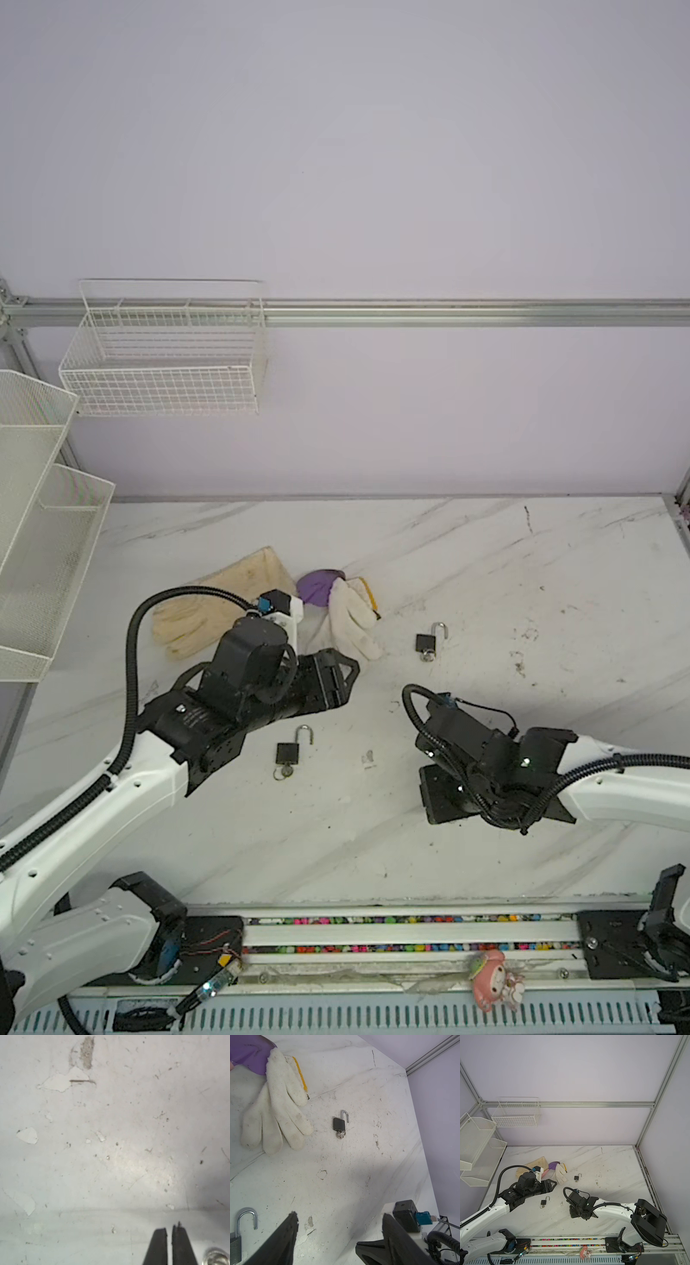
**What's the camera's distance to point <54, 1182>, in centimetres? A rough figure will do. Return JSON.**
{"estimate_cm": 16}

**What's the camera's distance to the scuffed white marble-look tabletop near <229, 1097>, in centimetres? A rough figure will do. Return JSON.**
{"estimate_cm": 10}

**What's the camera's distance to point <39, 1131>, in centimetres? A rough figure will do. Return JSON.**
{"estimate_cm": 16}

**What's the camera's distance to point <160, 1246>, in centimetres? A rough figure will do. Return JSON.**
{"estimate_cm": 8}

